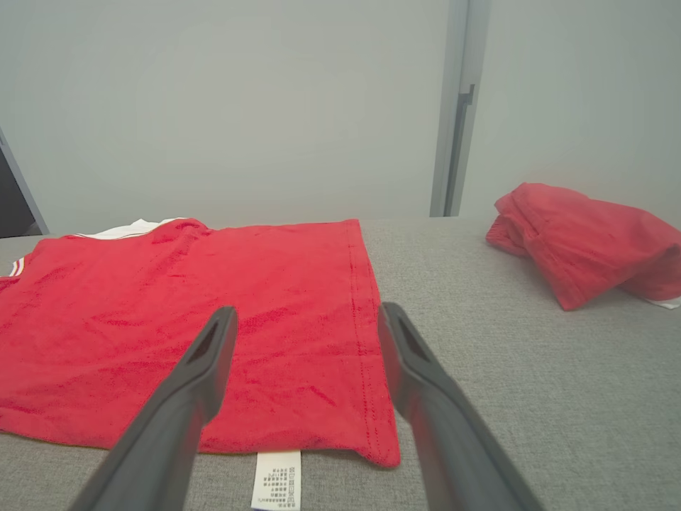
[INFO] measured depth of the surface at (x=352, y=285): 32.0 centimetres
[INFO] the surface at (x=120, y=333) or the surface at (x=213, y=264) farther away: the surface at (x=213, y=264)
[INFO] the surface at (x=277, y=430) range from camera: 19.2 centimetres
[INFO] nearer the camera, the surface at (x=32, y=180) or the surface at (x=77, y=290): the surface at (x=77, y=290)
[INFO] lens-to-surface at (x=144, y=190) distance: 78.4 centimetres
[INFO] 3D dist the surface at (x=32, y=180) to the surface at (x=352, y=285): 90.3 centimetres
[INFO] the surface at (x=277, y=430) / the surface at (x=213, y=264) distance: 22.1 centimetres
